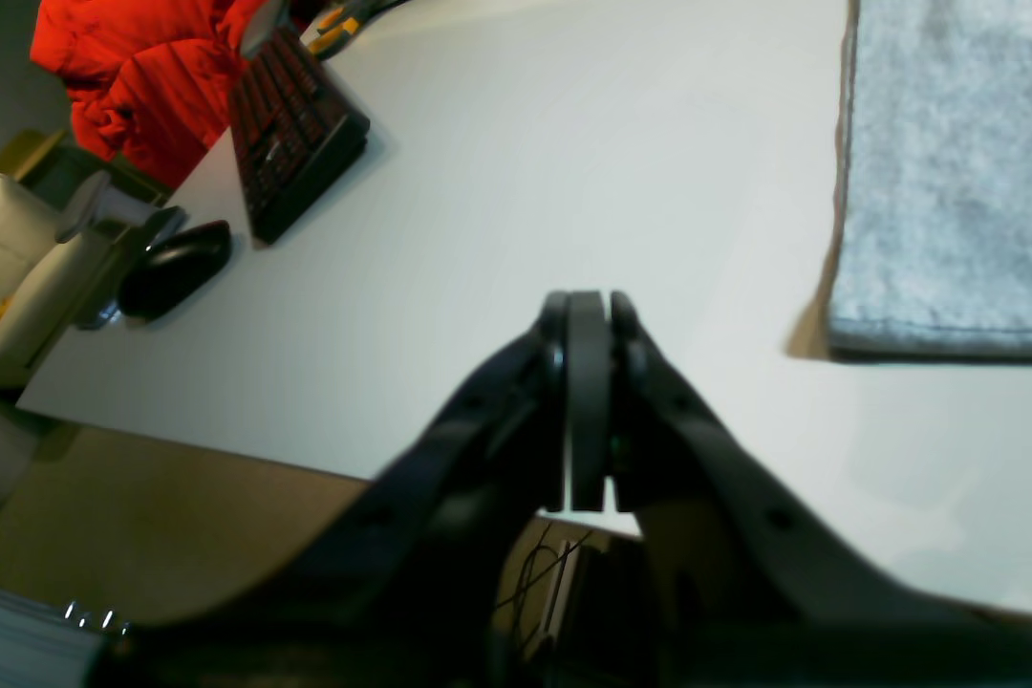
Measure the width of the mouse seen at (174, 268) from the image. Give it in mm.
49
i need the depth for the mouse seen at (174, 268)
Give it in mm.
408
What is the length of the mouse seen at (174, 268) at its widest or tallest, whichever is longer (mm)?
109
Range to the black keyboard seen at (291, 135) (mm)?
415
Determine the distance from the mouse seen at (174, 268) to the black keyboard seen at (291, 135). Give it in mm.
140
